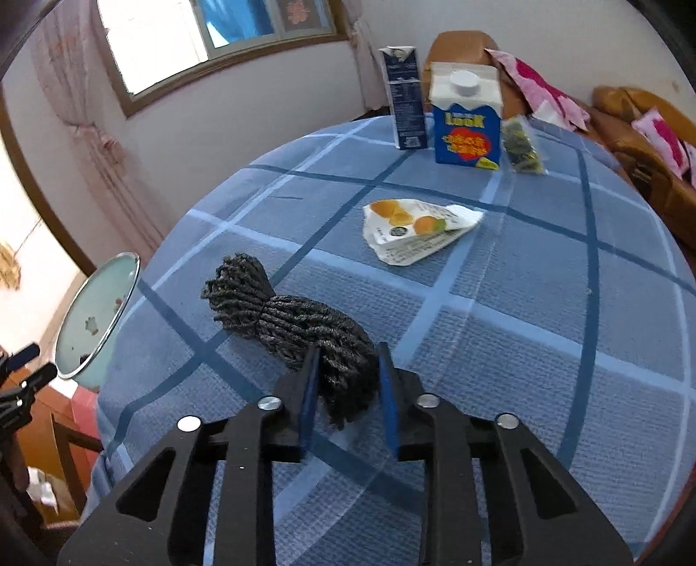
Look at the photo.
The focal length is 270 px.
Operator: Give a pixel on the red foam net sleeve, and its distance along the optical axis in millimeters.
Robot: I'd need a view that shows the red foam net sleeve, and this one doesn't.
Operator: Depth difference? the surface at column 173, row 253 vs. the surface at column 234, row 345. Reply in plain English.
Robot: Approximately 80 millimeters.
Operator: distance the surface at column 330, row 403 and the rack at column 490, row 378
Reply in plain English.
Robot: I can't see the rack here.
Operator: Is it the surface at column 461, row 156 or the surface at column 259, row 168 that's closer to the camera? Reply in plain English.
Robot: It's the surface at column 461, row 156.
